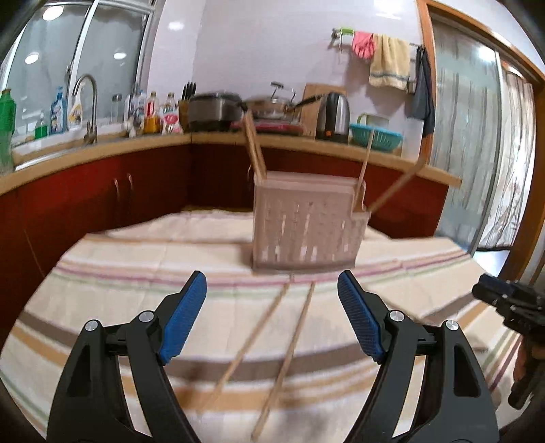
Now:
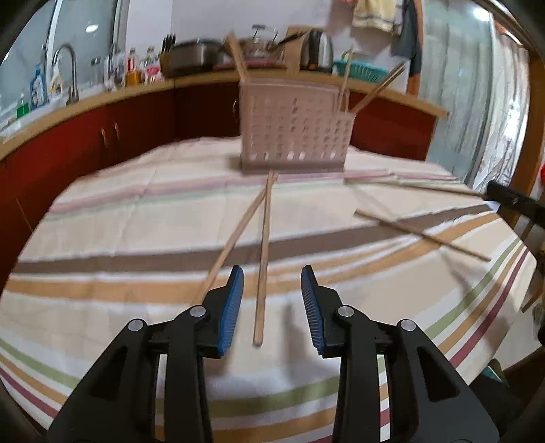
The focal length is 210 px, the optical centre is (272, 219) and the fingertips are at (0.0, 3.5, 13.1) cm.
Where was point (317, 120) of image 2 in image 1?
[332, 223]
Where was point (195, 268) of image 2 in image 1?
[202, 377]
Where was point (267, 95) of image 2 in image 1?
[282, 198]
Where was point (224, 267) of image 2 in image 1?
[231, 381]
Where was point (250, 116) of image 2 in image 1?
[263, 218]
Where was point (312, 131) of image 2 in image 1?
[325, 234]
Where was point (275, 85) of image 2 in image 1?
[291, 185]
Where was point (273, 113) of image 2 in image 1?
[287, 217]
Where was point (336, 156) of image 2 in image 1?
[347, 255]
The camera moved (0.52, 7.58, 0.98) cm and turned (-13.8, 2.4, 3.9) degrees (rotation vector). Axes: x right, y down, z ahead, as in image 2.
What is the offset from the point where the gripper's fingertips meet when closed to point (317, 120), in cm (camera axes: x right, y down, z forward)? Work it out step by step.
Same point in image 1: (332, 223)
Lens distortion: too large to triangulate
Estimated depth ≈ 28.2 cm
Right of the camera ≈ 6.8 cm
Down from the camera ≈ -14.8 cm
Offset = (right, down, depth) - fingertips = (6.8, -14.8, 28.2) - (0.0, 3.5, 13.1) = (6.8, -18.3, 15.1) cm
Between the fingers? no
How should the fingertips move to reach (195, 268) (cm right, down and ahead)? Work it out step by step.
Same point in image 1: (202, 377)
Lens distortion: too large to triangulate
Estimated depth ≈ 17.3 cm
Right of the camera ≈ -6.8 cm
Down from the camera ≈ 4.2 cm
Offset = (right, down, depth) - fingertips = (-6.8, 4.2, 17.3) - (0.0, 3.5, 13.1) = (-6.8, 0.7, 4.2) cm
Between the fingers? no
